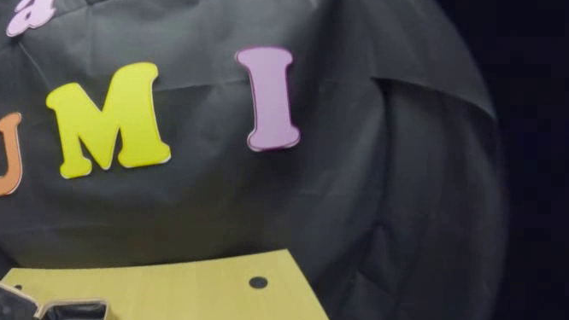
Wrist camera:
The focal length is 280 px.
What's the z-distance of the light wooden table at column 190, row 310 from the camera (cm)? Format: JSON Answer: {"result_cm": 58.0}
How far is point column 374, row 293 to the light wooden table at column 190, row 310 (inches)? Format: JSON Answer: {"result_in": 31.0}
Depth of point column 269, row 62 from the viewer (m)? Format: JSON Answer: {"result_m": 0.756}
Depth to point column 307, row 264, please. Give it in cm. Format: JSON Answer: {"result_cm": 93.7}
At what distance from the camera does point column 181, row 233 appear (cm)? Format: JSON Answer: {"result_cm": 76.2}
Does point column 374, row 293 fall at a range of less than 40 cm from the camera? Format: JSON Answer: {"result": false}
